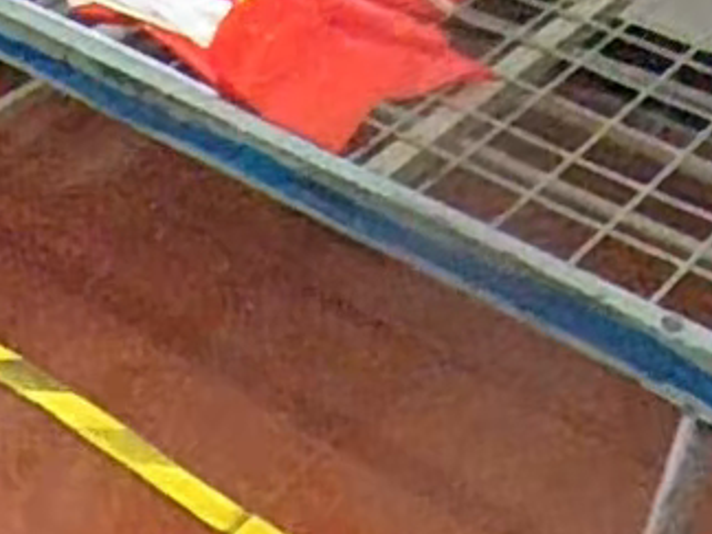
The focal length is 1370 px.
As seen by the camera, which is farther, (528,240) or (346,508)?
(346,508)

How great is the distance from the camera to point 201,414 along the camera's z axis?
5.445 feet

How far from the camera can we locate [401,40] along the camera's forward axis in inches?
47.14

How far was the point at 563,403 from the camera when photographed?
59.52 inches

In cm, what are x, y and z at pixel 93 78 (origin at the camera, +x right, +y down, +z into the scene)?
(-23.0, -16.5, 119.8)

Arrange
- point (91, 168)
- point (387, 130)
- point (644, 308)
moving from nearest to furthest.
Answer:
point (644, 308)
point (387, 130)
point (91, 168)

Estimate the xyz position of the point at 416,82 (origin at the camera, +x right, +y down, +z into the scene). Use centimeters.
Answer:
(5.0, -15.5, 116.9)

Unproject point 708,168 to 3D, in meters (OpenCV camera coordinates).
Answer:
(0.288, -0.080, 1.149)

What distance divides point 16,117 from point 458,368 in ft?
1.945

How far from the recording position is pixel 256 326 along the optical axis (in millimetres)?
1640

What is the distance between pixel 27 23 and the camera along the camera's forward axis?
1217 mm

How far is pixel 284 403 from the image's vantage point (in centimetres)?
163.9

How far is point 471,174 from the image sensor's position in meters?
1.107

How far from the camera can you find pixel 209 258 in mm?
1639

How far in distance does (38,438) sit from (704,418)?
2.532ft

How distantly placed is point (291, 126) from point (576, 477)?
0.613m

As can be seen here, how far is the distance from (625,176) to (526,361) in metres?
0.457

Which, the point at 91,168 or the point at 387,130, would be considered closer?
the point at 387,130

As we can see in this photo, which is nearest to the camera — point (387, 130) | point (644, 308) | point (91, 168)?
point (644, 308)

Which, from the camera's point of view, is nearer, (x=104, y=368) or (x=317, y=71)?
(x=317, y=71)

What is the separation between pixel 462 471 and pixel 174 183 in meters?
0.477

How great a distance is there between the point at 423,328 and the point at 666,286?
598 mm

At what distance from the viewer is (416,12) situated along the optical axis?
122.6 centimetres
